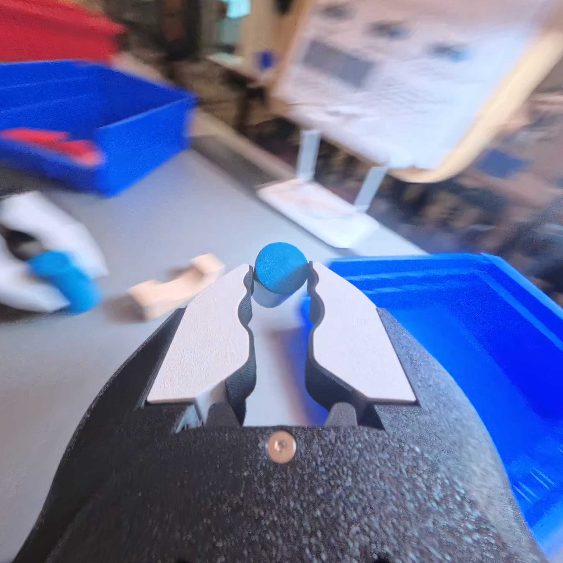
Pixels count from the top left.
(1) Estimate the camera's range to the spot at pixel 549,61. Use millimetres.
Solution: 262
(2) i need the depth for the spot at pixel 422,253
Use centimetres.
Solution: 50.8
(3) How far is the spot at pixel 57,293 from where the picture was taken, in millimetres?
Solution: 210
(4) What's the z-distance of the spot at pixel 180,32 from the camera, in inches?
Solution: 106.5
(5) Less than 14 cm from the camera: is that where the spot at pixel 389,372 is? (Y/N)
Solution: Y
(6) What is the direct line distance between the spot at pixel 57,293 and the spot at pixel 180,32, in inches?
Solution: 154.3
